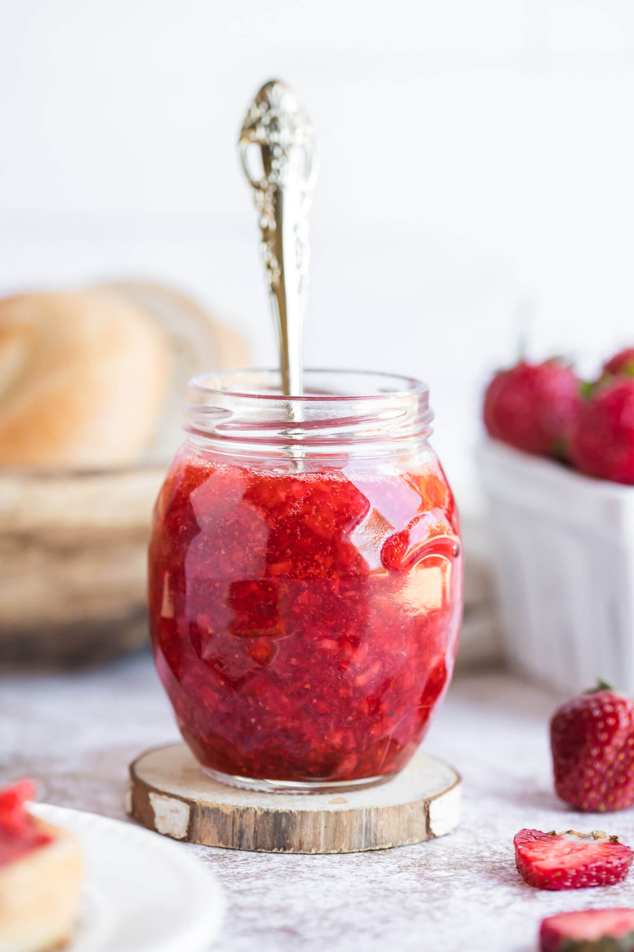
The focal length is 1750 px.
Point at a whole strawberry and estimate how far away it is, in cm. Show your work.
Location: (533, 406)
Opposite edges: (492, 436), (574, 374)
Apparent size = √((574 - 492)² + (436 - 374)²) = 103 px
Actual size ≈ 3.5 cm
Depth = focal length × actual size / apparent size = 1750 × 3.5 / 103 = 59.5 cm
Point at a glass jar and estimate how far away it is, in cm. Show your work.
Location: (306, 579)
Opposite edges: (300, 787), (309, 371)
Apparent size = √((309 - 300)² + (787 - 371)²) = 416 px
Actual size ≈ 10.3 cm
Depth = focal length × actual size / apparent size = 1750 × 10.3 / 416 = 43.3 cm
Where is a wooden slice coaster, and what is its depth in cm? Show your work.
Location: (291, 815)
Opposite edges: (128, 801), (459, 815)
Apparent size = √((459 - 128)² + (815 - 801)²) = 331 px
Actual size ≈ 8.3 cm
Depth = focal length × actual size / apparent size = 1750 × 8.3 / 331 = 43.9 cm
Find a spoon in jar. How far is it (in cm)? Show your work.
Location: (281, 213)
Opposite edges: (273, 79), (293, 393)
Apparent size = √((293 - 273)² + (393 - 79)²) = 315 px
Actual size ≈ 8.2 cm
Depth = focal length × actual size / apparent size = 1750 × 8.2 / 315 = 45.6 cm
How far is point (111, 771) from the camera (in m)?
0.500
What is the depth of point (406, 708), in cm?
44.0
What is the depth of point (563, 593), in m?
0.573
